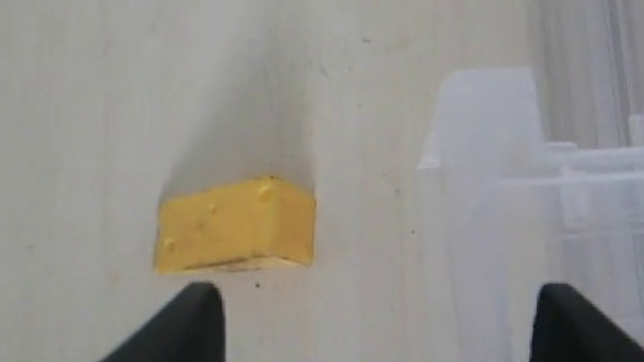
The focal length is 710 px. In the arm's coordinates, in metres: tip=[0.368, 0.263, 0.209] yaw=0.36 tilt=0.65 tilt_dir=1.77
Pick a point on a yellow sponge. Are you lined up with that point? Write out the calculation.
Yellow sponge: pixel (254, 223)
Where the gripper would land if it went straight down: (315, 343)
Error right in the picture: about -0.030 m
Error up in the picture: about 0.047 m
Picture right, in the arm's axes = (cos(yaw), sin(yaw)) = (cos(0.36), sin(0.36)) = (0.936, 0.352)
Picture up, in the arm's axes = (-sin(yaw), cos(yaw)) = (-0.352, 0.936)
Move = error right * picture right + error up * picture up = -0.030 * (0.936, 0.352) + 0.047 * (-0.352, 0.936) = (-0.045, 0.033) m
Target = tip + move = (0.368, 0.263) + (-0.045, 0.033) = (0.323, 0.296) m
Distance to move = sqrt((-0.045)^2 + 0.033^2) = 0.056 m
Lined up (within 0.02 m)? 0.056 >= 0.02, so no
